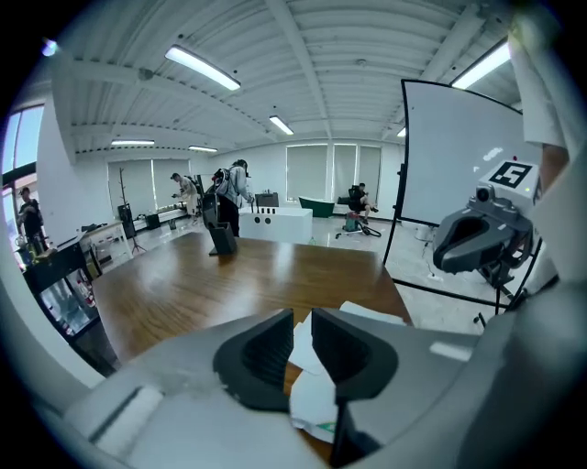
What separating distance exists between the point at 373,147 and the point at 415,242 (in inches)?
122.52

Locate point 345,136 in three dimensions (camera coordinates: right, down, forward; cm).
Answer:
(145.4, -310.9, 351.8)

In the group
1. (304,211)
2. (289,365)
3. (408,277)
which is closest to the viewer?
(289,365)

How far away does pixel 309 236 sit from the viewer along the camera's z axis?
2.511m

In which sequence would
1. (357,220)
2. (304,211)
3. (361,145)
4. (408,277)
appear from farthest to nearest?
(361,145)
(357,220)
(304,211)
(408,277)

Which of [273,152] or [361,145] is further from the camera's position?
[273,152]

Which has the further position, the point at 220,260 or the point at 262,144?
the point at 262,144

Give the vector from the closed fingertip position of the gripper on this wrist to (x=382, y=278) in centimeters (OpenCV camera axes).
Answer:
(22.4, 5.8, 22.4)

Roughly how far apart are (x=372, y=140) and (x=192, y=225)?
6095mm

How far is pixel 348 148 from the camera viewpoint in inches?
149.85

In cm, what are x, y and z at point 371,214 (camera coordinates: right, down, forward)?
(242.9, -76.6, 416.7)

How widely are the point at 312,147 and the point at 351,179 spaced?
5.444 ft

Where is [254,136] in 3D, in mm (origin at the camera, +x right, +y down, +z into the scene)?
(-1404, -3367, 3838)

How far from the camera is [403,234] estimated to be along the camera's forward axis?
299.0cm

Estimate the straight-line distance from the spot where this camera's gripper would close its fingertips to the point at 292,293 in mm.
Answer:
193

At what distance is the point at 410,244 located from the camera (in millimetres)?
2455

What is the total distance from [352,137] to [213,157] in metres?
5.523

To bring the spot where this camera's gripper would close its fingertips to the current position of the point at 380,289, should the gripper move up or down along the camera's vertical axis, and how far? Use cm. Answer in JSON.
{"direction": "down", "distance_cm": 7.2}

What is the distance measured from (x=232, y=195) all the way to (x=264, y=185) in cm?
366.3

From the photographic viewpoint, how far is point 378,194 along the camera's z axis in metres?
3.930

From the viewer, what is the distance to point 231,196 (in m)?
1.604

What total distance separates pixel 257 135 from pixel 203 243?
4784mm

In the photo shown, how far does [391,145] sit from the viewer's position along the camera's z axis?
329.7cm

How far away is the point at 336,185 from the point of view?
4.348m

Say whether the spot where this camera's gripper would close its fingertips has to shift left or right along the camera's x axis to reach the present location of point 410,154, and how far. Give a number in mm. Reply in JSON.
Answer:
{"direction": "right", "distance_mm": 614}

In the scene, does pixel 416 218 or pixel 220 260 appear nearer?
pixel 220 260

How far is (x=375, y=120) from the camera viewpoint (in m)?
2.485
